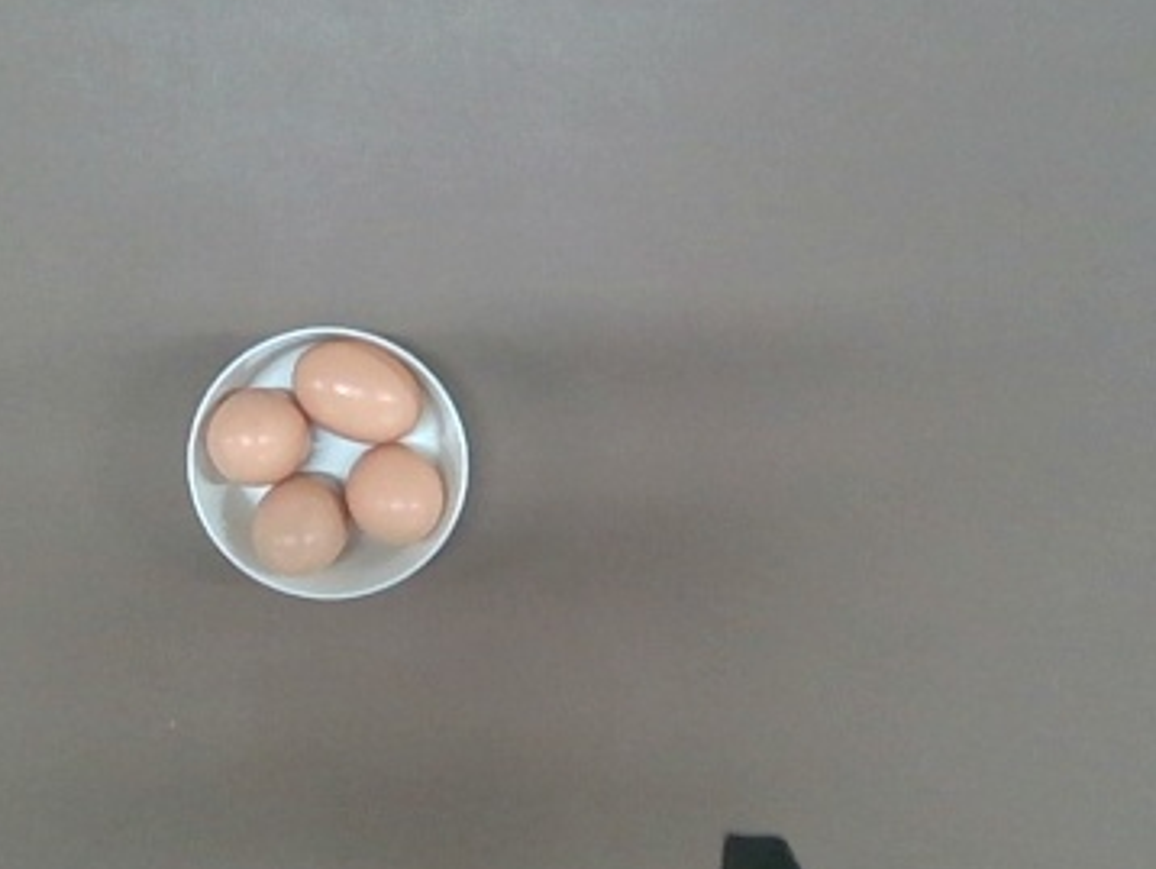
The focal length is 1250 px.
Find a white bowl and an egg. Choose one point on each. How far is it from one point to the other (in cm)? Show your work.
White bowl: pixel (369, 563), depth ~ 55.5 cm
Egg: pixel (356, 386), depth ~ 52.9 cm
Offset across the image ~ 7.8 cm
Depth offset = 55.5 - 52.9 = 2.6 cm
Distance = sqrt(offset across the image**2 + depth offset**2) = sqrt(7.8**2 + 2.6**2) = 8.2 cm
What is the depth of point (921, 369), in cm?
57.7
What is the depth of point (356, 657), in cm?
60.1
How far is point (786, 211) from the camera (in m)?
0.561
